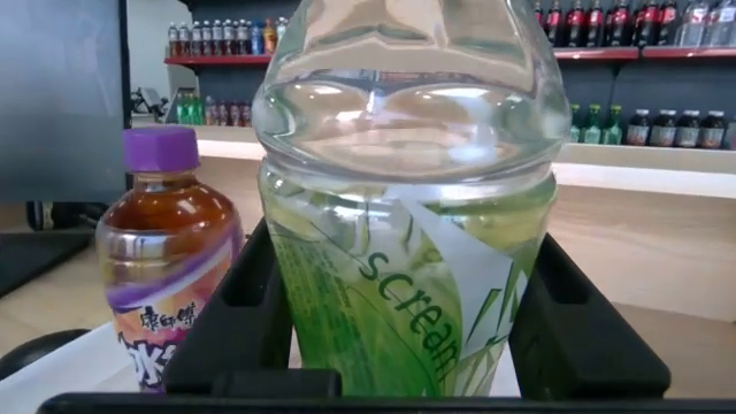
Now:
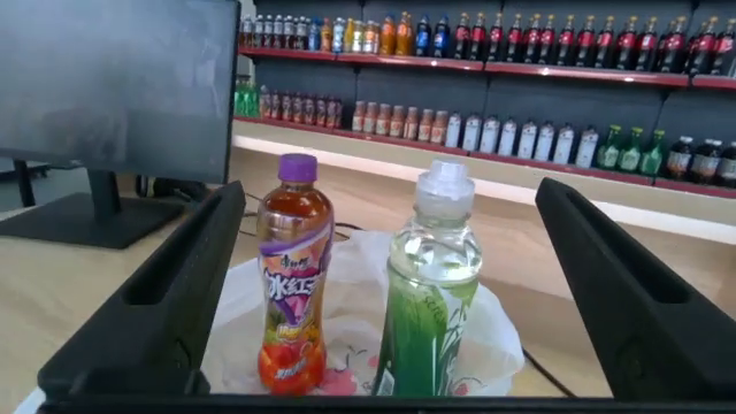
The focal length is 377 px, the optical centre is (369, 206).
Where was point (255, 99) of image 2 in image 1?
[201, 111]
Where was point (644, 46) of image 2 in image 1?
[593, 22]
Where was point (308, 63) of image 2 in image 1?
[255, 69]
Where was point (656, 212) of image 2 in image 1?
[689, 174]
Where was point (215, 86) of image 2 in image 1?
[101, 75]
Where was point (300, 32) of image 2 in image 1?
[242, 36]
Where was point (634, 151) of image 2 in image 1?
[594, 128]
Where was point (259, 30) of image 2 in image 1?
[197, 38]
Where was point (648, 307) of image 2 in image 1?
on the gripper
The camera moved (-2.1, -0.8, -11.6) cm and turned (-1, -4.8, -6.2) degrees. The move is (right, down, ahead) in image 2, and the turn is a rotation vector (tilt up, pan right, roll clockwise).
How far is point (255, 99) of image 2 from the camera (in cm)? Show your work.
Match in image 1: (201, 111)
Lens distortion: small
Corrected for the turn = (201, 111) rotated by (1, 4.8, 6.2) degrees = (248, 92)
Shift in x = 248 - 255 = -7 px, too small to triangulate
Depth by eye ≈ 203.5 cm
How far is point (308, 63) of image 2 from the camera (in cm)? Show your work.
Match in image 1: (255, 69)
Lens distortion: small
Corrected for the turn = (255, 69) rotated by (1, 4.8, 6.2) degrees = (303, 55)
Shift in y = 55 - 63 = -8 px, too small to triangulate
Depth by eye ≈ 212.2 cm
